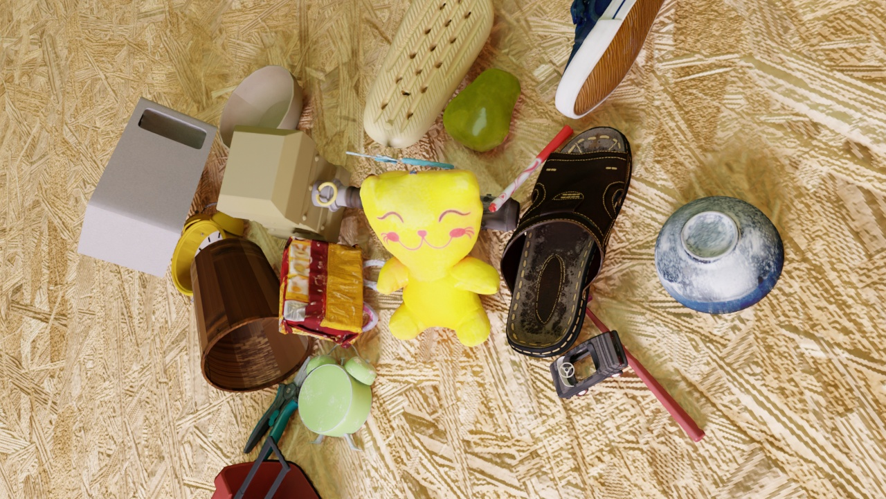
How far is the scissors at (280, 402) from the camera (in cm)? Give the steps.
Edge pixels: (310, 356), (245, 453)
Real size across the view ~ 14.5 cm
Size in pixels = sqrt((310 - 245)**2 + (453 - 356)**2) = 117 px
Focal length ~ 640 px
Depth = focal length * real size / size in pixels = 640 * 14.5 / 117 = 79.3 cm
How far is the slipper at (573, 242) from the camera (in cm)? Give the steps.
Edge pixels: (598, 127), (523, 354)
Real size across the view ~ 24.3 cm
Size in pixels = sqrt((598 - 523)**2 + (354 - 127)**2) = 239 px
Depth = focal length * real size / size in pixels = 640 * 24.3 / 239 = 65.1 cm
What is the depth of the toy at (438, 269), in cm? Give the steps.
Edge pixels: (434, 170), (466, 346)
Real size across the view ~ 18.8 cm
Size in pixels = sqrt((466 - 434)**2 + (346 - 170)**2) = 179 px
Depth = focal length * real size / size in pixels = 640 * 18.8 / 179 = 67.2 cm
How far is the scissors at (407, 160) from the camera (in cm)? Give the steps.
Edge pixels: (347, 154), (454, 166)
Real size across the view ~ 13.4 cm
Size in pixels = sqrt((454 - 347)**2 + (166 - 154)**2) = 108 px
Depth = focal length * real size / size in pixels = 640 * 13.4 / 108 = 79.4 cm
